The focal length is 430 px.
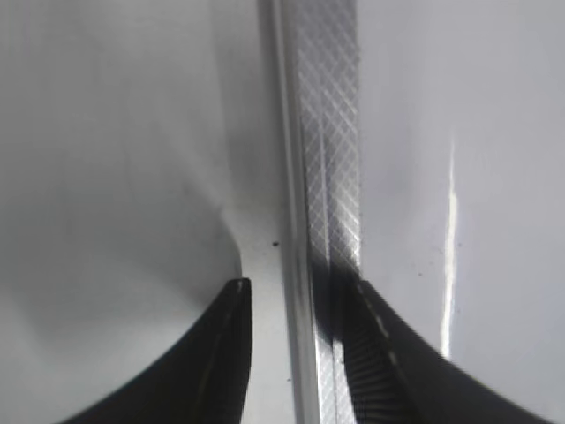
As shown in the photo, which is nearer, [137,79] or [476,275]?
[137,79]

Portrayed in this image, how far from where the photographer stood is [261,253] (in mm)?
107

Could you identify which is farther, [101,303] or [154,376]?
[101,303]

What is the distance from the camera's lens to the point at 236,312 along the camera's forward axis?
0.099 metres

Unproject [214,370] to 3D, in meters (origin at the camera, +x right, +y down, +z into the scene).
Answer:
(-0.012, 0.030, 0.077)

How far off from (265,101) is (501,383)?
132mm

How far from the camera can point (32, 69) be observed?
3.22 inches

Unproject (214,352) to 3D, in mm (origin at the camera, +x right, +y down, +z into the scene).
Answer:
(-13, 29, 82)

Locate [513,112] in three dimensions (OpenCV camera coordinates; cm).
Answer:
(6.0, -2.2, 11.3)

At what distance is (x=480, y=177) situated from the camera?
0.383ft

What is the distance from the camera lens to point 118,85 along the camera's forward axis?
8.6 centimetres

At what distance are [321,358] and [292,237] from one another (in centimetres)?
3.4

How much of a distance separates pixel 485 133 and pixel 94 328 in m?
0.109

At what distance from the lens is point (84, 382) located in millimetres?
113

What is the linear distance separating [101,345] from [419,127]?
9.5 centimetres

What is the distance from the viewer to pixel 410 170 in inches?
4.32

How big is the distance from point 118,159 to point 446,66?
0.254ft

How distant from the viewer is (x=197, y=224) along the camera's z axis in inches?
3.96

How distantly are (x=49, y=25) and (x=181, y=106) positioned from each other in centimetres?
2.7

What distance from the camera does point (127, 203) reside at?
0.095 metres
